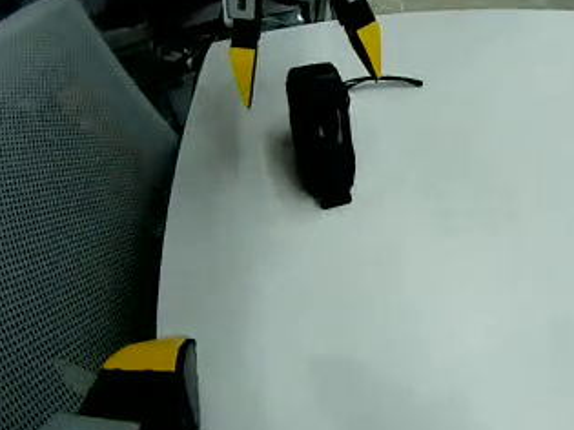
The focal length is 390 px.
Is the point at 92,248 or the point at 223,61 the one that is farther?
the point at 223,61

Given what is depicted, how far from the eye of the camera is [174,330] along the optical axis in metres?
0.250

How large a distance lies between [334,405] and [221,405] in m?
0.067

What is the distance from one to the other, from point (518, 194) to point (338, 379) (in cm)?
20.4

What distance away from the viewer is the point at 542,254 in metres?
0.229

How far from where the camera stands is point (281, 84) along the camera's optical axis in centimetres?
45.2

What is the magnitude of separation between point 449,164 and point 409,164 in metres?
0.035

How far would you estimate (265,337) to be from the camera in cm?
23.5

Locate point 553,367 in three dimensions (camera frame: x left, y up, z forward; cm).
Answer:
(-14.7, -9.8, 17.6)

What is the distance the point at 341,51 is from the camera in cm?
49.6

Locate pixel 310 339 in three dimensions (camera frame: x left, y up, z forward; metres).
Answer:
(-0.011, -0.076, 0.229)

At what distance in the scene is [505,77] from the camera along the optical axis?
396 mm

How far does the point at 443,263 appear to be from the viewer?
245mm

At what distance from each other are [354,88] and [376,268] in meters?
0.246

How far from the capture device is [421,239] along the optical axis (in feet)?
0.862

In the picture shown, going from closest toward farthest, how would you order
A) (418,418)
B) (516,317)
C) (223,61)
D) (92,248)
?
(418,418), (516,317), (92,248), (223,61)

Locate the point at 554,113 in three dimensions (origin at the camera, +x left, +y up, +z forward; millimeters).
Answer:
(-287, 107, 333)

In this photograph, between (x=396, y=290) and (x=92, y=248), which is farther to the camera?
(x=92, y=248)

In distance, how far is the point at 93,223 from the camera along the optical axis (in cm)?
27.5

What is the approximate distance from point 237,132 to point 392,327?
0.257 m

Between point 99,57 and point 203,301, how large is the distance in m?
0.240

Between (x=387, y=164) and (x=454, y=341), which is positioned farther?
(x=387, y=164)

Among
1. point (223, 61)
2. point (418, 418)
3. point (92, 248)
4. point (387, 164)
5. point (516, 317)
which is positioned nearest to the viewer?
point (418, 418)
